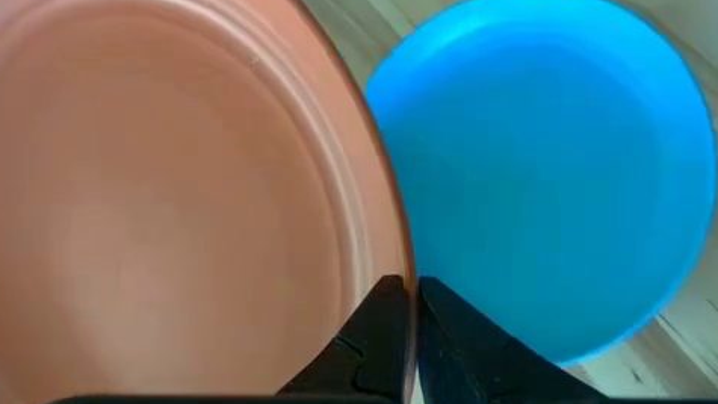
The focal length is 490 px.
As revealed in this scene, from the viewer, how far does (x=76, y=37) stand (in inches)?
5.56

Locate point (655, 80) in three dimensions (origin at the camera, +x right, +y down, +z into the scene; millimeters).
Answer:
(137, -56, 222)

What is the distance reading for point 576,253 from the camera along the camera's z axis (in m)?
0.249

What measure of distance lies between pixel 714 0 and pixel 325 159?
0.224m

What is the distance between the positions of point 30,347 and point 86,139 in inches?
2.97

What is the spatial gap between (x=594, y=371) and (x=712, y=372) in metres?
0.051

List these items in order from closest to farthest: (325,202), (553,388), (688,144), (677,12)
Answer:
(553,388), (325,202), (688,144), (677,12)

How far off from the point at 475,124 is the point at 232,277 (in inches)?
7.76

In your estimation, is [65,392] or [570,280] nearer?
[65,392]

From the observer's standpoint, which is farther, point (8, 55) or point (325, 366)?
point (8, 55)

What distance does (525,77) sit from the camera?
274 millimetres

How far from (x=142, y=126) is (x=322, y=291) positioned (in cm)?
7.0

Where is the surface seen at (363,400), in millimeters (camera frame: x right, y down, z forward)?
(0, 15, 35)

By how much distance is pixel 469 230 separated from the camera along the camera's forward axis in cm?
28.7

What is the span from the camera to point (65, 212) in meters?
0.155

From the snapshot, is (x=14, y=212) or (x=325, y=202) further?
(x=14, y=212)

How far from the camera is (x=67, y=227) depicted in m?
0.156

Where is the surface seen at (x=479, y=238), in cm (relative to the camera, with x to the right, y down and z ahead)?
(7.0, 2.1, 28.3)

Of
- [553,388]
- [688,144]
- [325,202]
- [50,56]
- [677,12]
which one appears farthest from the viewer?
[677,12]

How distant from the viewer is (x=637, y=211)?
0.758ft

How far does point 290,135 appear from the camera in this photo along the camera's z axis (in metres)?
0.125

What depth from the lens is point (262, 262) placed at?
0.135 m

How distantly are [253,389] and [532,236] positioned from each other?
0.181m
